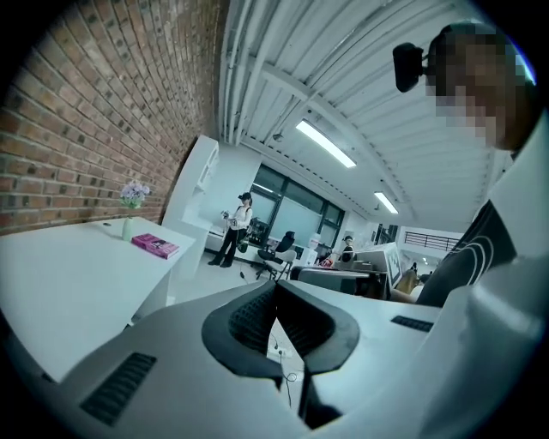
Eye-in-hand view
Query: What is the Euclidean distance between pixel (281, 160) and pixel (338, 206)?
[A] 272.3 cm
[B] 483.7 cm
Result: [A] 272.3 cm
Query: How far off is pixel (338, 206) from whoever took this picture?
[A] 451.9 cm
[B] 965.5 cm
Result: [A] 451.9 cm
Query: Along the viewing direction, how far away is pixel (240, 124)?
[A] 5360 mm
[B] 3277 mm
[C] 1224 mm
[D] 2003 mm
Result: [D] 2003 mm
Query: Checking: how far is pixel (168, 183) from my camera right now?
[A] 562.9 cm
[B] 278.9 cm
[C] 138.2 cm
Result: [C] 138.2 cm
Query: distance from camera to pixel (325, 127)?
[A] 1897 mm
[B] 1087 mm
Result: [A] 1897 mm
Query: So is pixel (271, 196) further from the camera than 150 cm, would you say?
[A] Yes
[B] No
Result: [A] Yes
